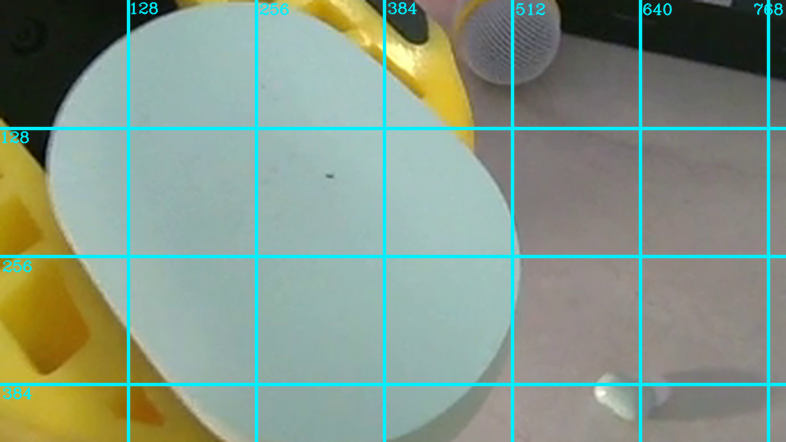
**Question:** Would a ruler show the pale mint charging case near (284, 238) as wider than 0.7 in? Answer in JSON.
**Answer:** {"estimate": true}

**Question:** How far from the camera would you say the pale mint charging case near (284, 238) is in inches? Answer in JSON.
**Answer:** {"estimate_in": 3.5}

